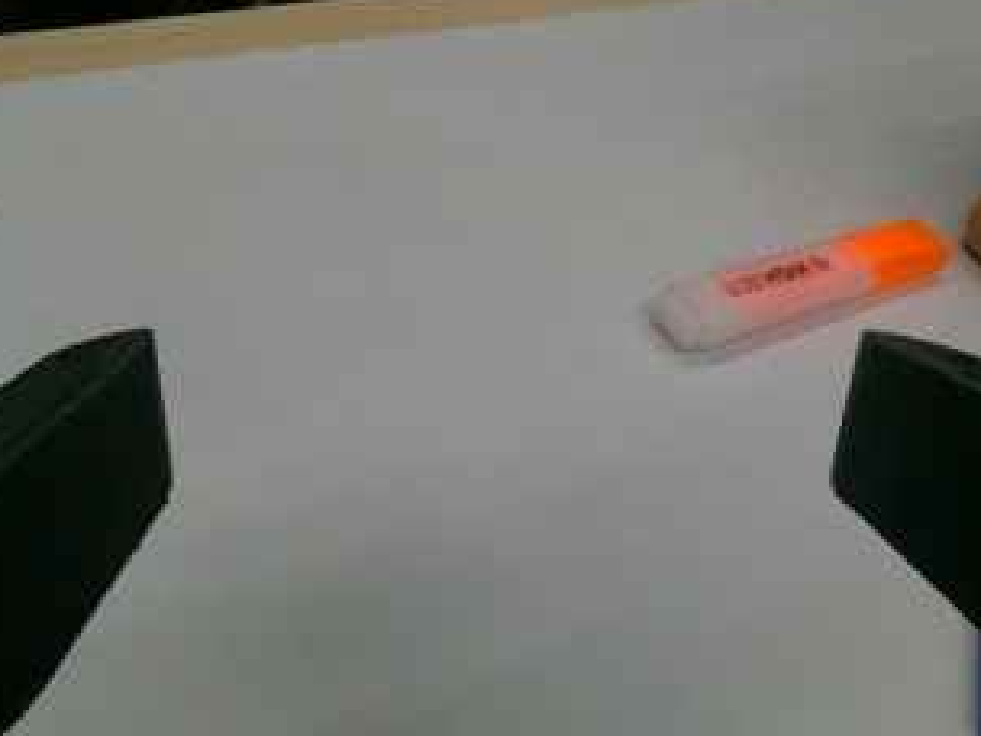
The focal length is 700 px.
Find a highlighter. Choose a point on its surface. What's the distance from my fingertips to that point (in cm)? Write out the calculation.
Where the fingertips would meet: at (514, 395), depth ~ 11.4 cm
Highlighter: at (724, 305), depth ~ 22.7 cm
Ahead = object depth - fingertip depth = 22.7 - 11.4 = 11.3 cm
Right of the fingertips ~ 7.8 cm
Down from the fingertips ~ -2.2 cm
Total distance = sqrt(ahead**2 + right**2 + down**2) = sqrt(11.3**2 + 7.8**2 + (-2.2)**2) = 13.9 cm
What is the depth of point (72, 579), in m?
0.07
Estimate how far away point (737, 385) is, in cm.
22.2
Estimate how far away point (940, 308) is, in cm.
25.2
